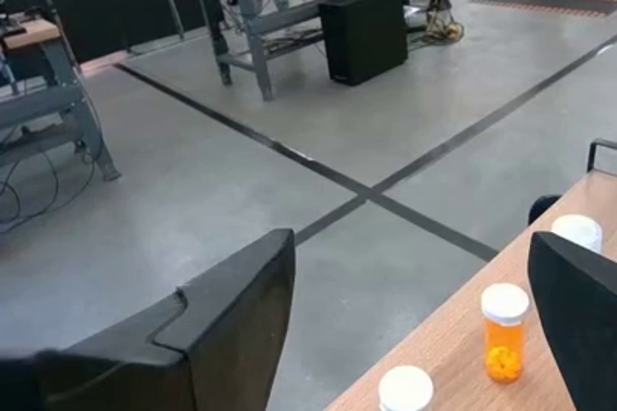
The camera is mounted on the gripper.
To bring the white cap at (x=407, y=388) into the middle of the view after focusing on the orange medicine bottle at (x=504, y=297), should I tell the operator to pan right or left? Answer: Left.
In the camera view, does sliding the white cap at (x=407, y=388) toward the orange medicine bottle at (x=504, y=297) mean moving it right or left? Answer: Right.
